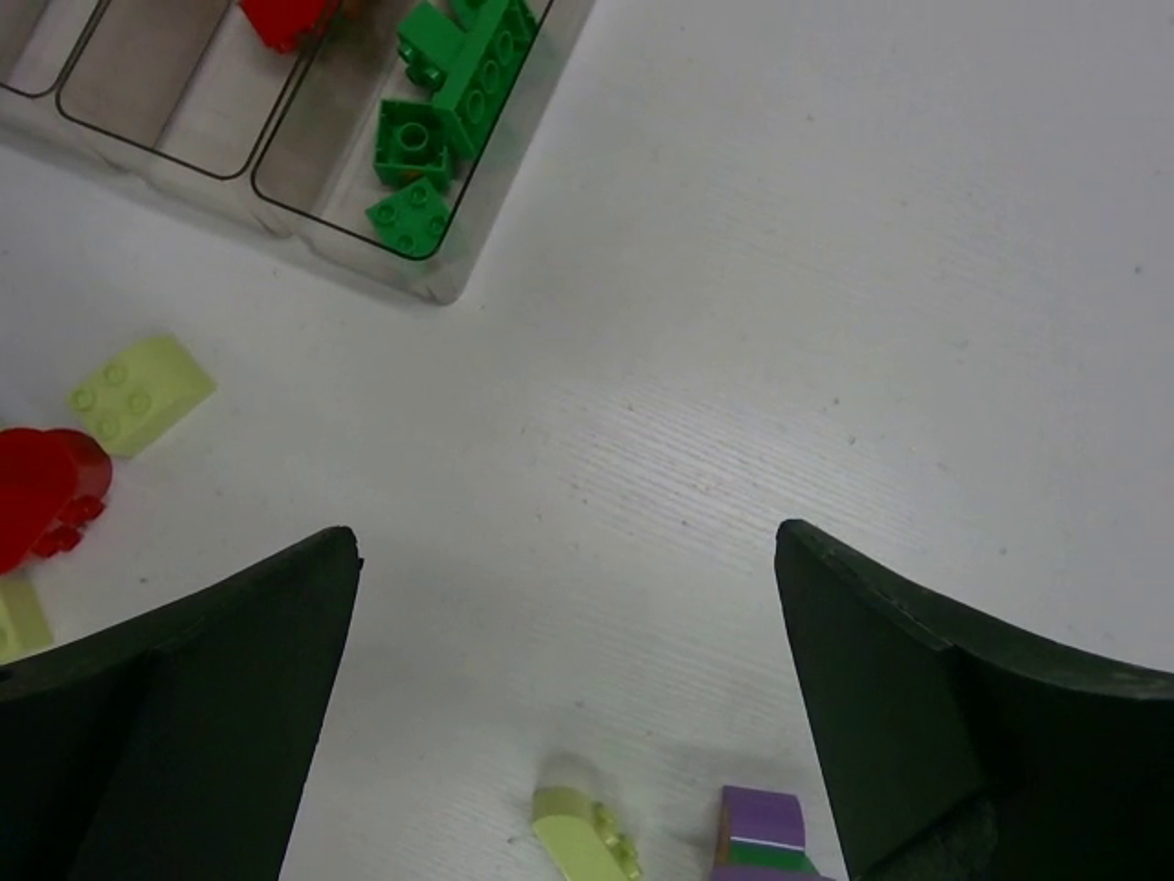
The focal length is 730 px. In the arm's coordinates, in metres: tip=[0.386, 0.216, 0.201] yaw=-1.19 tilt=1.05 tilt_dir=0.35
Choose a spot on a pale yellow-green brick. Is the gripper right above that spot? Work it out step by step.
Pale yellow-green brick: at (26, 634)
Where the gripper would land: (562, 557)
Gap right in the image ≈ -0.221 m
Gap up in the image ≈ -0.030 m
Image right, in the arm's axes = (cos(yaw), sin(yaw)) = (cos(-1.19), sin(-1.19)) = (0.372, -0.928)
Image up, in the arm's axes = (-sin(yaw), cos(yaw)) = (0.928, 0.372)
Move = gap right × image right + gap up × image up = -0.221 × (0.372, -0.928) + (-0.030) × (0.928, 0.372) = (-0.110, 0.194) m
Target = tip + move = (0.386, 0.216) + (-0.110, 0.194) = (0.276, 0.410) m
Distance to move = √((-0.110)² + 0.194²) = 0.223 m
Lined up (within 0.02 m)? 0.223 ≥ 0.02, so no
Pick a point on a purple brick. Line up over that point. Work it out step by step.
Purple brick: at (756, 817)
Where the gripper would land: (562, 557)
Gap right in the image ≈ 0.080 m
Gap up in the image ≈ -0.107 m
Image right, in the arm's axes = (cos(yaw), sin(yaw)) = (cos(-1.19), sin(-1.19)) = (0.372, -0.928)
Image up, in the arm's axes = (-sin(yaw), cos(yaw)) = (0.928, 0.372)
Move = gap right × image right + gap up × image up = 0.080 × (0.372, -0.928) + (-0.107) × (0.928, 0.372) = (-0.070, -0.114) m
Target = tip + move = (0.386, 0.216) + (-0.070, -0.114) = (0.316, 0.102) m
Distance to move = √((-0.070)² + (-0.114)²) = 0.134 m
Lined up already (within 0.02 m)? 0.134 ≥ 0.02, so no
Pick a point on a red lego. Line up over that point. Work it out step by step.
Red lego: at (55, 472)
Where the gripper would land: (562, 557)
Gap right in the image ≈ -0.200 m
Gap up in the image ≈ 0.034 m
Image right, in the arm's axes = (cos(yaw), sin(yaw)) = (cos(-1.19), sin(-1.19)) = (0.372, -0.928)
Image up, in the arm's axes = (-sin(yaw), cos(yaw)) = (0.928, 0.372)
Move = gap right × image right + gap up × image up = -0.200 × (0.372, -0.928) + 0.034 × (0.928, 0.372) = (-0.043, 0.198) m
Target = tip + move = (0.386, 0.216) + (-0.043, 0.198) = (0.343, 0.414) m
Distance to move = √((-0.043)² + 0.198²) = 0.203 m
Lined up already (within 0.02 m)? 0.203 ≥ 0.02, so no
